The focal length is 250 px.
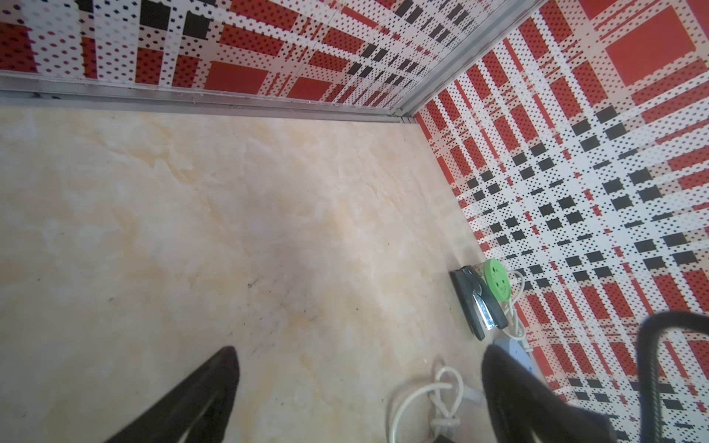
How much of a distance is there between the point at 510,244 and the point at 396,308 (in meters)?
0.400

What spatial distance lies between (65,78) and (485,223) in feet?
2.216

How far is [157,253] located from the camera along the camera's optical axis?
0.570 feet

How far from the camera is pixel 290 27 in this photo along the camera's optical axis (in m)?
0.273

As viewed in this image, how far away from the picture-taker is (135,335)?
0.499 ft

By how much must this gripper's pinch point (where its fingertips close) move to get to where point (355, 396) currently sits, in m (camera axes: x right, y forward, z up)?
(-0.004, 0.139, -0.104)

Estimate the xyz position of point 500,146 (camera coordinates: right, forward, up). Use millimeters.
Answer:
(295, 525, 143)

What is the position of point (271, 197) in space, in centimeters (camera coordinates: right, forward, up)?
(-8.9, 25.0, 2.0)

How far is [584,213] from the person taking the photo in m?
0.472

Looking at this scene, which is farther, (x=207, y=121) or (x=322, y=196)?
(x=322, y=196)

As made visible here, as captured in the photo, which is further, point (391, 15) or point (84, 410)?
point (391, 15)

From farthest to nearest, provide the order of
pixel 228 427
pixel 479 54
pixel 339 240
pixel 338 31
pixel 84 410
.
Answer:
pixel 479 54 > pixel 338 31 > pixel 339 240 > pixel 228 427 > pixel 84 410

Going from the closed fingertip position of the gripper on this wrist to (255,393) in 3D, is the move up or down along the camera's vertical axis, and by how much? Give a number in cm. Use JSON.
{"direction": "down", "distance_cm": 6.8}

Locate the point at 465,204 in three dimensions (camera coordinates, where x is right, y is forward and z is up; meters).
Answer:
(0.256, 0.606, 0.033)

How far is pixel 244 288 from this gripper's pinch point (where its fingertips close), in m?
0.143

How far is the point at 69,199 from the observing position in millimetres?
154

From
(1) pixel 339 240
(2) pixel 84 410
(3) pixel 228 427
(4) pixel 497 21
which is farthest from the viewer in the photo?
(4) pixel 497 21

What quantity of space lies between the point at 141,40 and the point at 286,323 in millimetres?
261

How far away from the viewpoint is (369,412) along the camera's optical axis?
0.236 m

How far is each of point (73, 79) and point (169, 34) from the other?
8.7 cm

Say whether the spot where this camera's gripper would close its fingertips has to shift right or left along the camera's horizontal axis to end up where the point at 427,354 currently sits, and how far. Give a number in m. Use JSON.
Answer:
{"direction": "right", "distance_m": 0.086}

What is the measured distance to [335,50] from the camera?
0.340 m

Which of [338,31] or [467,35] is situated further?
[467,35]

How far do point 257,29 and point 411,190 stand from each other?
30.1 centimetres

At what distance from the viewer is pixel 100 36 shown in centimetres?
20.0

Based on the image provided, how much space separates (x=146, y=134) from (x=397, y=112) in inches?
19.63

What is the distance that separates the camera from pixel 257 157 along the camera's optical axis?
0.256 m
